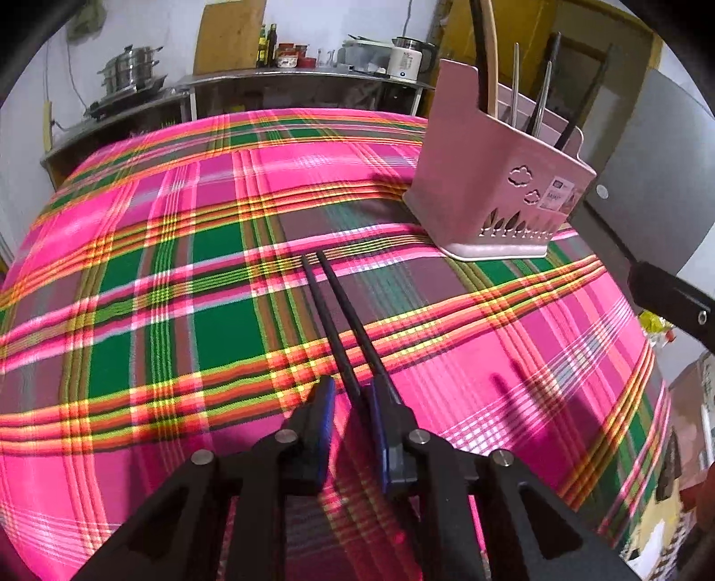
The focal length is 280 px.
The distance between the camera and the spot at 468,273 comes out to 7.6 inches.
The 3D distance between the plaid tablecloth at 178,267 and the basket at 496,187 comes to 8.6 inches.
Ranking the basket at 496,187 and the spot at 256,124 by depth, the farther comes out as the spot at 256,124.
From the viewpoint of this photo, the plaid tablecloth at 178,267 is 6.0 inches away.
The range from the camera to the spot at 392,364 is 5.6 inches.
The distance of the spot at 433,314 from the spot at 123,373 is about 7.4 inches.
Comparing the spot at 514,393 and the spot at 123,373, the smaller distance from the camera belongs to the spot at 123,373.
